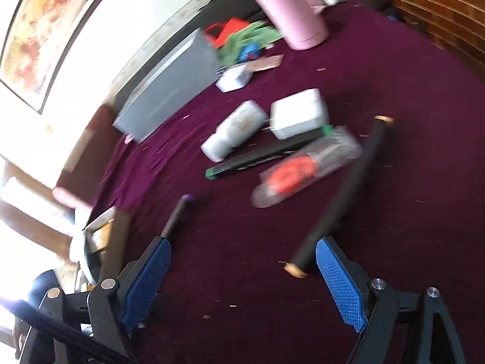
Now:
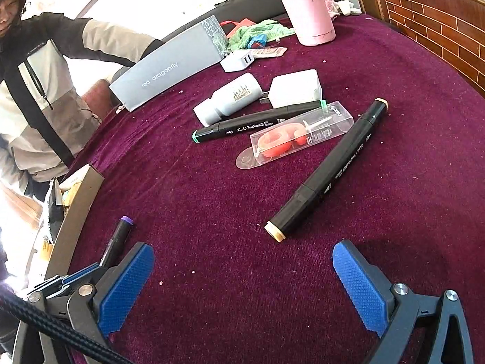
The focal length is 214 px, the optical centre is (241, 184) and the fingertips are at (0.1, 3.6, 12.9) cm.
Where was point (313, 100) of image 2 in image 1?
[317, 127]
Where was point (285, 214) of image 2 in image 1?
[305, 253]
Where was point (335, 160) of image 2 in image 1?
[346, 195]
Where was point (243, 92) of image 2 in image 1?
[248, 121]
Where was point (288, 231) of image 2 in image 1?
[308, 268]
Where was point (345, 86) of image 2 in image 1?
[346, 100]
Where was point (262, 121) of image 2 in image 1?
[271, 155]
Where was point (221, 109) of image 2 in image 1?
[230, 142]
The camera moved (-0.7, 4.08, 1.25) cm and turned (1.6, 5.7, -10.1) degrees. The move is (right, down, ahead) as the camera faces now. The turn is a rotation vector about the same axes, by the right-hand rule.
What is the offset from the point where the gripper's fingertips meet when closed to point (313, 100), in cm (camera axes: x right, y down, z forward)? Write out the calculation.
Match in image 1: (317, 127)
Lens distortion: too large to triangulate
Depth ≈ 18.4 cm
Right of the camera ≈ 6.8 cm
Down from the camera ≈ -8.0 cm
From the fingertips = (right, down, depth) − fingertips = (6.8, -8.0, 18.4) − (0.1, 3.6, 12.9) = (6.7, -11.6, 5.5) cm
Would the fingertips close on that exact spot? no
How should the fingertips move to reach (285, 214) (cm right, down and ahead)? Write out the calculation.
Match in image 1: (305, 253)
Lens distortion: too large to triangulate
Depth ≈ 12.7 cm
Right of the camera = (x − centre x) × depth ÷ focal length = (285 − 241) × 12.7 ÷ 214 = 2.6 cm
Down from the camera = (y − centre y) × depth ÷ focal length = (214 − 184) × 12.7 ÷ 214 = 1.8 cm
From the fingertips = (right, down, depth) − fingertips = (2.6, 1.8, 12.7) − (0.1, 3.6, 12.9) = (2.5, -1.8, -0.2) cm
Would the fingertips close on that exact spot? maybe
